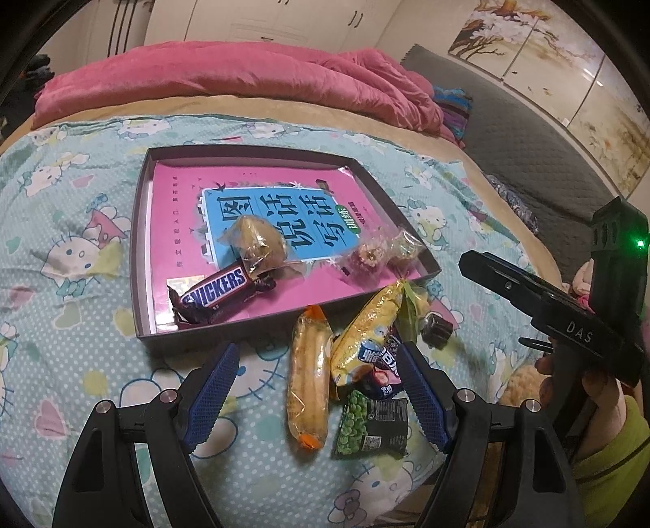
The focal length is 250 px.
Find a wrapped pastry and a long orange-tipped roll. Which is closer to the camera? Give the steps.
Wrapped pastry: pixel (256, 244), depth ≈ 18.3 cm
Long orange-tipped roll: pixel (309, 378), depth ≈ 15.0 cm
Compare the depths: 15.0 < 18.3
Closer to the camera: long orange-tipped roll
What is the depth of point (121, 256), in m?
0.17
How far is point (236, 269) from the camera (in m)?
0.19
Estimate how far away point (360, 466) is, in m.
0.15
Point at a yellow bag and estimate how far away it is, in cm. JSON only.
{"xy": [366, 337], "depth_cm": 17.6}
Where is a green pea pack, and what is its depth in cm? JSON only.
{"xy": [372, 427], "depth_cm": 15.3}
